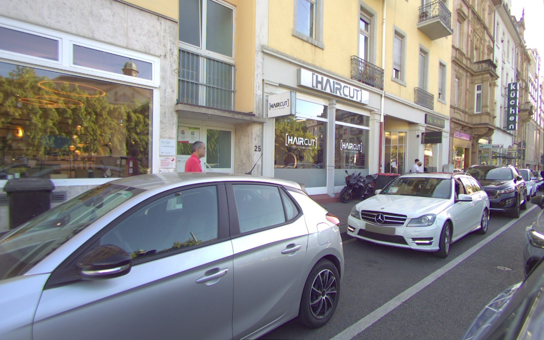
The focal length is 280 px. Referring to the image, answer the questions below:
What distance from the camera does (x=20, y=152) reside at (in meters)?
9.91

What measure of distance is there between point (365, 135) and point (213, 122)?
714cm

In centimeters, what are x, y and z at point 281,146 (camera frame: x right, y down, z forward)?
(70, -110, 1546)

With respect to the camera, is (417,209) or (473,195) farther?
(473,195)

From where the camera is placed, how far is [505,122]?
2906 cm

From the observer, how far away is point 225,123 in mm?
8114

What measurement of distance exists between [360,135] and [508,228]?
618 centimetres

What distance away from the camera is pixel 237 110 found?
8.23 meters

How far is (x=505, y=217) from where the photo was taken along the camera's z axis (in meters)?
8.75

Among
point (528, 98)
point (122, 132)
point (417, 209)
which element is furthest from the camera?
point (528, 98)

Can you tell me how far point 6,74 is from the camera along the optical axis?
24.0 ft

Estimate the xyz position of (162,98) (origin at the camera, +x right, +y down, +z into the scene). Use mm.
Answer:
(-2277, -1414, 6053)

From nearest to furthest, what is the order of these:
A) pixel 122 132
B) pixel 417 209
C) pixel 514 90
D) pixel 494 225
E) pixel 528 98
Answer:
1. pixel 417 209
2. pixel 494 225
3. pixel 122 132
4. pixel 514 90
5. pixel 528 98

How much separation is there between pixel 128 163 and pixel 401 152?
15279mm

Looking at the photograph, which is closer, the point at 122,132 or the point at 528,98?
the point at 122,132

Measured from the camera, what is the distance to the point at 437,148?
17.8 metres

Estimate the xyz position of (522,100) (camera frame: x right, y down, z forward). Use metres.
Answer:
(31.45, -7.86, 34.86)

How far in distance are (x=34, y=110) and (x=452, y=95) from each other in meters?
23.0

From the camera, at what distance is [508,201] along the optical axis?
867 cm

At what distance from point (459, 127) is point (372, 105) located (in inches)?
451

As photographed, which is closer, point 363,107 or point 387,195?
point 387,195

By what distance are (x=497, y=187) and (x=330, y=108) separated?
575cm

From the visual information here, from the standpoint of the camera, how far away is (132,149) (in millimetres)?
7729
